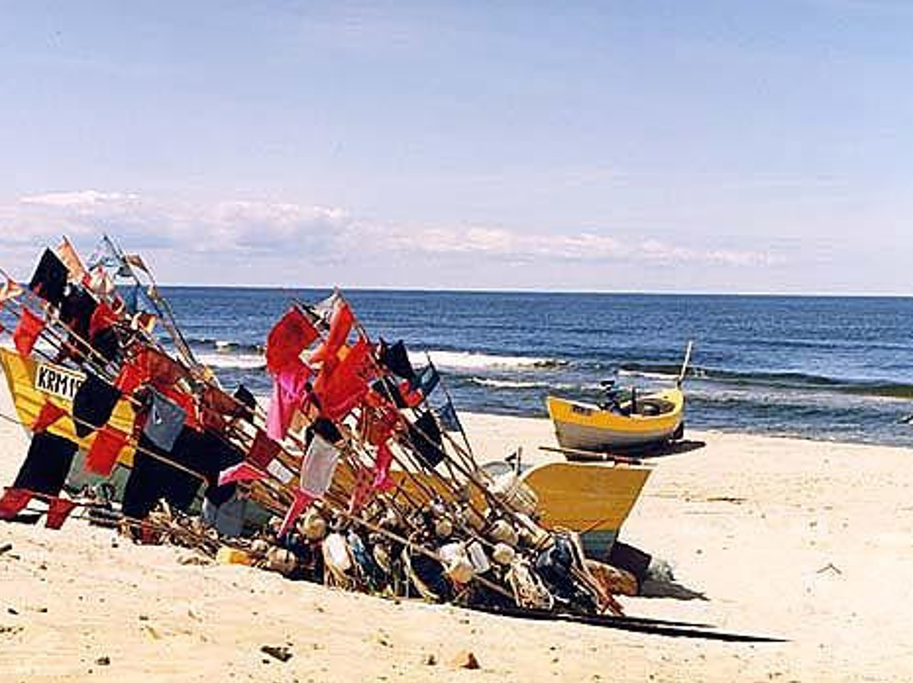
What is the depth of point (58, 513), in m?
9.62
